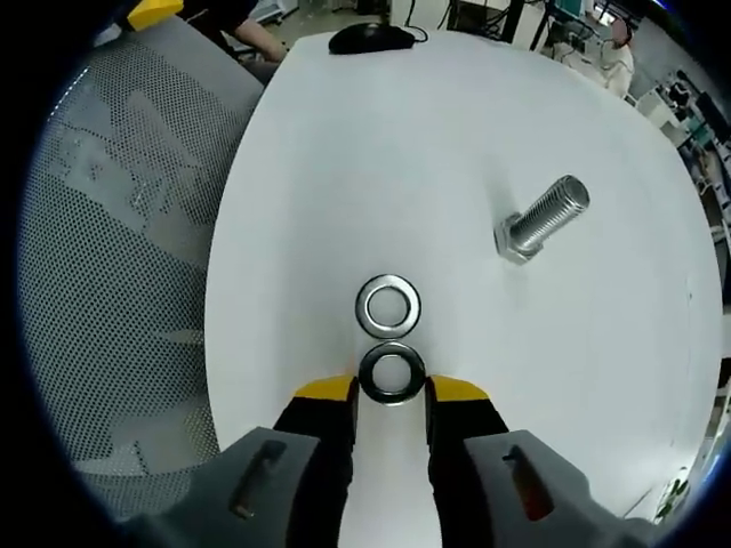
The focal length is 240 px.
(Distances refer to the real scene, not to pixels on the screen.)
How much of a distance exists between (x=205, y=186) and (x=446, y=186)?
210 mm

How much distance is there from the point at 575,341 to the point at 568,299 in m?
0.031

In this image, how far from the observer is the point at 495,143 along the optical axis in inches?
6.53

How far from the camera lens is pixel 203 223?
17.1cm

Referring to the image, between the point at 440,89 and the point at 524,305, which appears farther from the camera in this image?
the point at 440,89

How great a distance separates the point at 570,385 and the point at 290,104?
13.41 inches

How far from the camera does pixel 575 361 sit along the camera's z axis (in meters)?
0.121

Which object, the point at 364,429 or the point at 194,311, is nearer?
the point at 364,429

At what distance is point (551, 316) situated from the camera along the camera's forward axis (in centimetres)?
13.0

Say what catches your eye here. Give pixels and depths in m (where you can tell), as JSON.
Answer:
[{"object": "threaded stud", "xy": [543, 219], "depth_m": 0.099}, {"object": "dark washer", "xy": [393, 372], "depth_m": 0.124}, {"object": "black mouse", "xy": [370, 38]}, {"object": "grey mesh chair", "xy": [115, 228]}, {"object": "white table", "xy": [343, 171], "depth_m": 0.159}]

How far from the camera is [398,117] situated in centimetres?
17.4

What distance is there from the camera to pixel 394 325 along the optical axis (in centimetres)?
13.1

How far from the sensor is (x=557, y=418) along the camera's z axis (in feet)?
0.364

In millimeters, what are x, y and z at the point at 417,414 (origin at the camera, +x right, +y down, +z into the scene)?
(20, 81, 119)

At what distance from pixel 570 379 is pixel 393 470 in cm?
13.3

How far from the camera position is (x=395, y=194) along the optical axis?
6.02 inches

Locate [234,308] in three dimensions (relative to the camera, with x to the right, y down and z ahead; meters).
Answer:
(-0.097, 0.024, 0.137)

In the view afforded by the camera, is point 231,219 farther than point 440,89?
No
